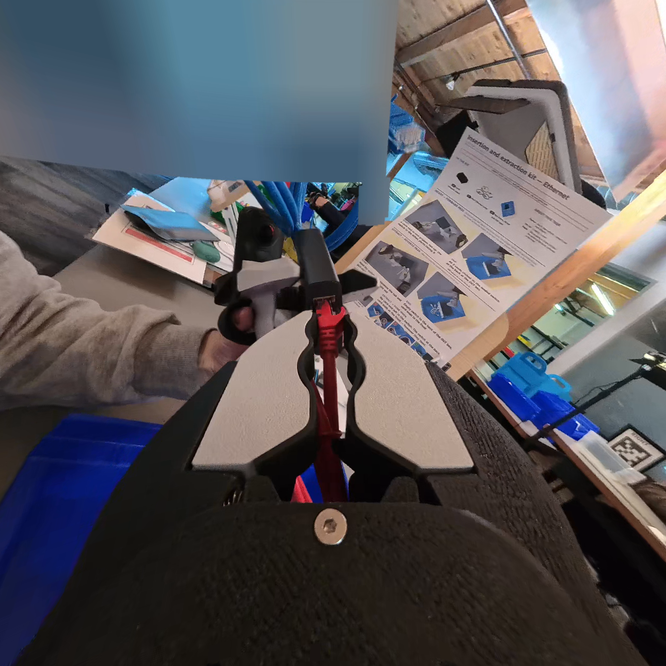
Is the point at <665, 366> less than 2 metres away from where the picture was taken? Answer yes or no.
yes

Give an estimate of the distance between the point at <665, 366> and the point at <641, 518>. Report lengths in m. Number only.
0.605

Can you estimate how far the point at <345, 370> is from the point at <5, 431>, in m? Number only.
0.615

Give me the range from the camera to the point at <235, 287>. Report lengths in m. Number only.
0.183

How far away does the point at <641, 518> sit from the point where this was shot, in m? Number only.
1.086

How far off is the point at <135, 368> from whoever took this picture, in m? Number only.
0.284

